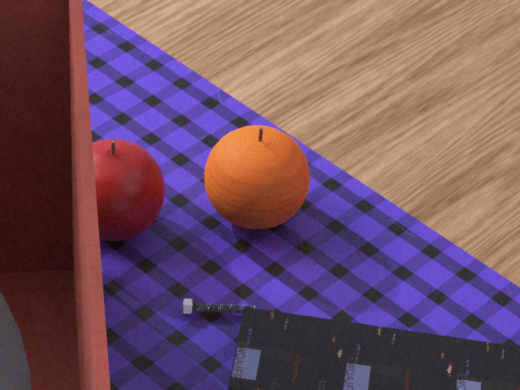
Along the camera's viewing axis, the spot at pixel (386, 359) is 39 inches out.
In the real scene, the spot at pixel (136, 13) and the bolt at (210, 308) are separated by 62 inches, point to point.
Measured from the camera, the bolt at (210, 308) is 40 inches away.
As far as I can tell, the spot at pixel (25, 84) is 37 inches from the camera.
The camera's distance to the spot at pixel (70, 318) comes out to 40 inches.
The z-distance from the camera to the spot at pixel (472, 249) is 87 inches.
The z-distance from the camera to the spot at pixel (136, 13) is 100 inches.
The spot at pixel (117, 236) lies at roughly 41 inches from the camera.
